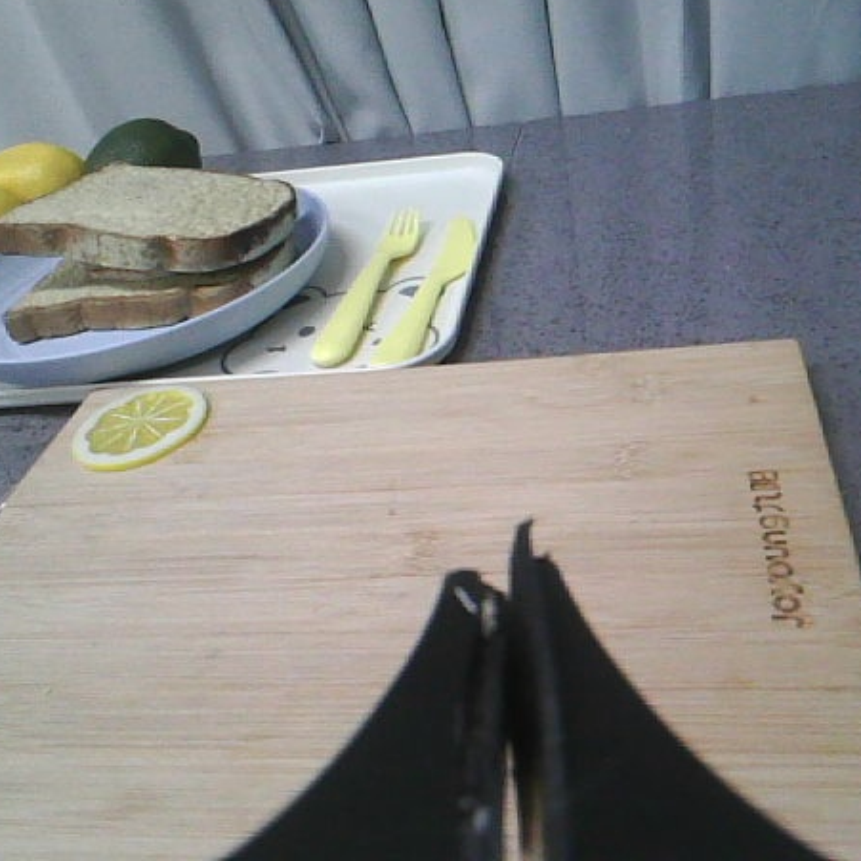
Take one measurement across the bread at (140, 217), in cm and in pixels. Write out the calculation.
Actual size ≈ 15.0 cm
Endpoints: (11, 210), (293, 227)
Size in the image = √((293 − 11)² + (227 − 210)²) = 283 px
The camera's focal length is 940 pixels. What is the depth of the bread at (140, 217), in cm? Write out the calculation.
Depth = focal length × actual size ÷ size in the image = 940 × 15.0 ÷ 283 = 49.8 cm
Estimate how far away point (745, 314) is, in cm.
45.3
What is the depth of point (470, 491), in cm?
35.2
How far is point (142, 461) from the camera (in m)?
0.40
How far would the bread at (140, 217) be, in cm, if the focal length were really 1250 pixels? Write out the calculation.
Depth = focal length × actual size ÷ size in the image = 1250 × 15.0 ÷ 283 = 66.3 cm
